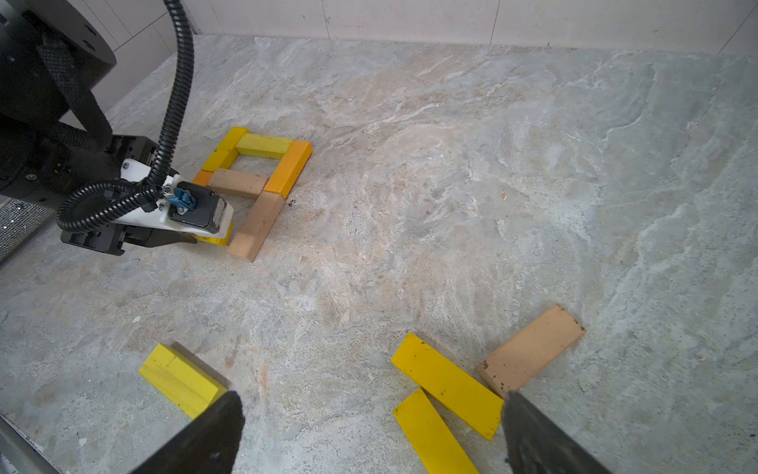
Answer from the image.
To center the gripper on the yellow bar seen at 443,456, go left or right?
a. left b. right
b

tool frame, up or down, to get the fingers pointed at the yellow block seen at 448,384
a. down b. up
a

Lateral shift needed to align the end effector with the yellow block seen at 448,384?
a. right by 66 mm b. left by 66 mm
a

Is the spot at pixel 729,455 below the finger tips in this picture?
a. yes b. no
a

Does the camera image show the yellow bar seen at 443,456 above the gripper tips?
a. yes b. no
b

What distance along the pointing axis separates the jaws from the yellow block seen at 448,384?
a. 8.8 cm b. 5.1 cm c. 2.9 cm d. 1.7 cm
a

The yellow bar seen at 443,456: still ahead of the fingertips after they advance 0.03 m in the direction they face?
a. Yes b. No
a

